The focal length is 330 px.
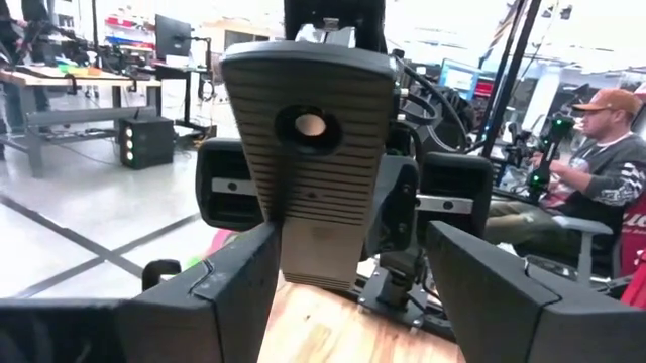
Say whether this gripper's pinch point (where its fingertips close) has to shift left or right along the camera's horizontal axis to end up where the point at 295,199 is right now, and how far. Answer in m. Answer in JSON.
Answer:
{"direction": "left", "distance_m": 0.020}

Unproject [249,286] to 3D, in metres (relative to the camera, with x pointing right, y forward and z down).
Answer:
(-0.018, 0.076, 0.024)

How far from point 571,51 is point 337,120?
431.3 centimetres

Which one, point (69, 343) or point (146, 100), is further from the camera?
point (146, 100)

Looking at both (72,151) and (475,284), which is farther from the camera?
(72,151)

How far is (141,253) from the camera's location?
2193 mm

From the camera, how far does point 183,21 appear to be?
3505 millimetres

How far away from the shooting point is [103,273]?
1936mm

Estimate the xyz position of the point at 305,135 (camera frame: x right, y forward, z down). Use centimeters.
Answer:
(-0.5, 8.8, -1.3)

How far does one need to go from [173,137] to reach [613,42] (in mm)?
4641

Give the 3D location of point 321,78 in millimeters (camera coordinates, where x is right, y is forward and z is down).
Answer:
(-1, 74, -24)

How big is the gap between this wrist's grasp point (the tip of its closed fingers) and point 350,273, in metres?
0.03

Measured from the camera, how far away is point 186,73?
3657 mm

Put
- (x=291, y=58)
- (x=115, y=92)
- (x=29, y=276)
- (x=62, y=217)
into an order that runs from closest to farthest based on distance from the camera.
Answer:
(x=291, y=58) < (x=29, y=276) < (x=62, y=217) < (x=115, y=92)

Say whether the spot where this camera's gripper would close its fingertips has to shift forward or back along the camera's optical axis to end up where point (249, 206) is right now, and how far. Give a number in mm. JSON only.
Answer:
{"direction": "forward", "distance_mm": 106}

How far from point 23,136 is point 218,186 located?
13.606 feet

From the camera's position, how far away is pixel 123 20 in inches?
132.75

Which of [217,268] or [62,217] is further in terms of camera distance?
[62,217]

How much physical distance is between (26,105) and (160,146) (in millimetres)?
1137

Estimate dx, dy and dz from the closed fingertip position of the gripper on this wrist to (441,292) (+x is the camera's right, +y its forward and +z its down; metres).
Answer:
(0.024, -0.014, 0.012)

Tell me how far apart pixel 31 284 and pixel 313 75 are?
7.851ft

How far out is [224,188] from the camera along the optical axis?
209 millimetres

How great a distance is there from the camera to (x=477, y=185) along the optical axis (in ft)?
0.65

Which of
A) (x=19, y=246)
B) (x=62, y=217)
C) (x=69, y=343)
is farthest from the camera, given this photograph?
(x=62, y=217)

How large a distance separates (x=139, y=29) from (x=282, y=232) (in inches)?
166.63

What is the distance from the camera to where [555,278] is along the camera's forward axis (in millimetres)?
67

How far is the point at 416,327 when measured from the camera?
24.56 inches
